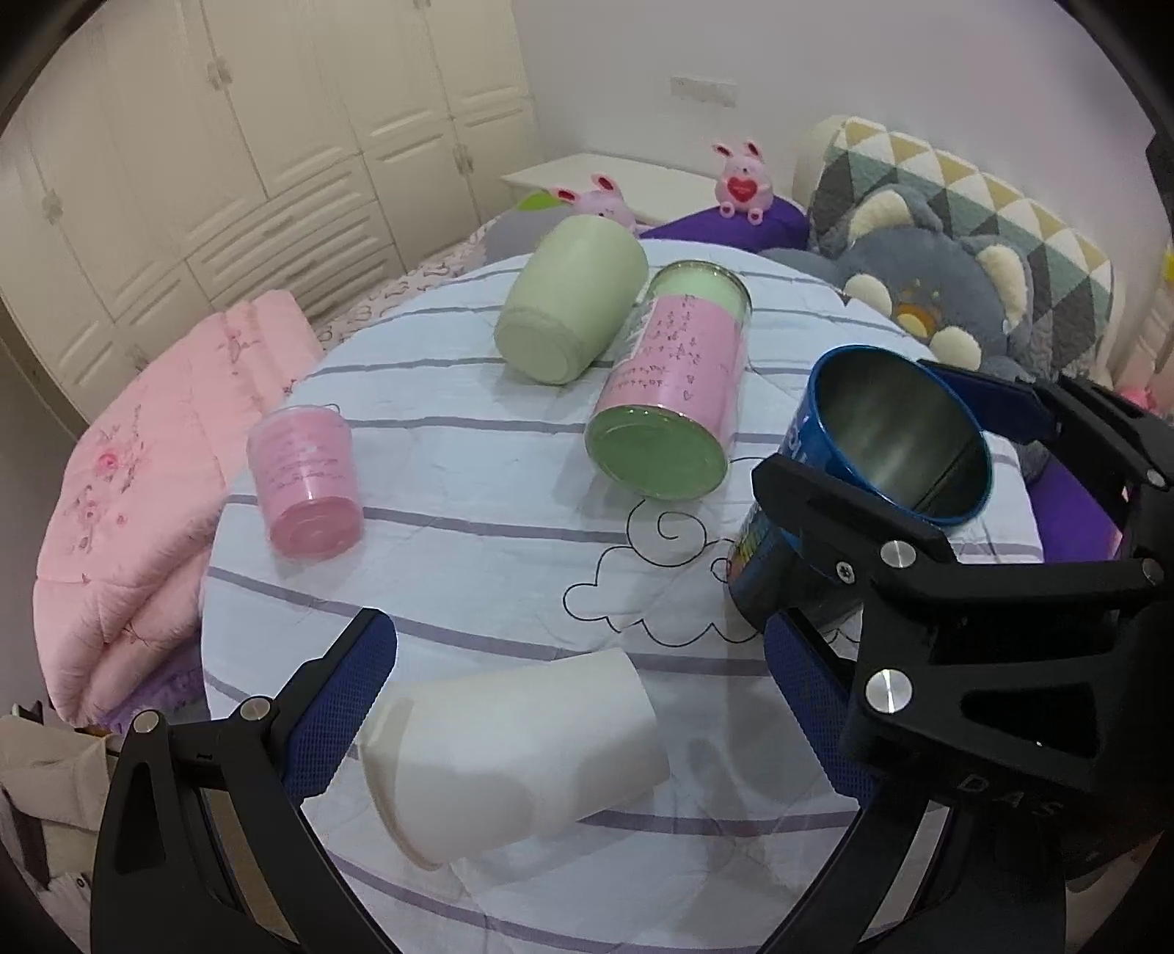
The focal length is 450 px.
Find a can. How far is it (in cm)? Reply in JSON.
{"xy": [662, 422], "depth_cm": 18.0}
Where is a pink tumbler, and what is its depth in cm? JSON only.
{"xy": [299, 452], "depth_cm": 20.9}
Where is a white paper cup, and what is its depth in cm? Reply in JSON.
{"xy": [491, 759], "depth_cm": 10.7}
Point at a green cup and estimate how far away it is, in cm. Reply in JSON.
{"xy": [577, 289], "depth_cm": 24.8}
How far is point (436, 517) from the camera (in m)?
0.234
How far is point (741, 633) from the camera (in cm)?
17.6
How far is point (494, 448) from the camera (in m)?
0.256
